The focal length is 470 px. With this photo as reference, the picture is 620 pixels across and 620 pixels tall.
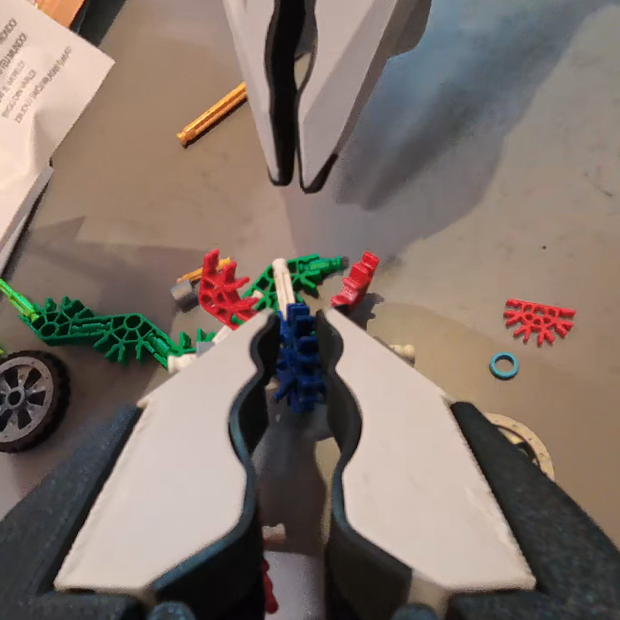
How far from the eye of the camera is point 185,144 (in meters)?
0.244

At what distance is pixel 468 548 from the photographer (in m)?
0.064

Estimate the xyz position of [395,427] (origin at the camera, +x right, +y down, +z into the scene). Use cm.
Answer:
(1.6, 2.3, 8.7)

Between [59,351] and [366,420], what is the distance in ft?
0.572

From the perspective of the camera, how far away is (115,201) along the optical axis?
242 mm

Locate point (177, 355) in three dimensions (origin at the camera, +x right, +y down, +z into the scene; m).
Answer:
(-0.054, 0.020, 0.189)

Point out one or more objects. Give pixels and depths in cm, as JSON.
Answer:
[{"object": "worktop", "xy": [589, 179], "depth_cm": 19.2}]

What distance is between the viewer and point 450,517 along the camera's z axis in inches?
2.71

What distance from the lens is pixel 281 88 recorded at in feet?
0.523

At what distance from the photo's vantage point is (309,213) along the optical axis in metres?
0.214

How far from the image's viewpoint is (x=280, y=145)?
16.4 centimetres

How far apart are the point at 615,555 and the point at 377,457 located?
0.037 metres

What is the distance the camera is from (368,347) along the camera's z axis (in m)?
0.113
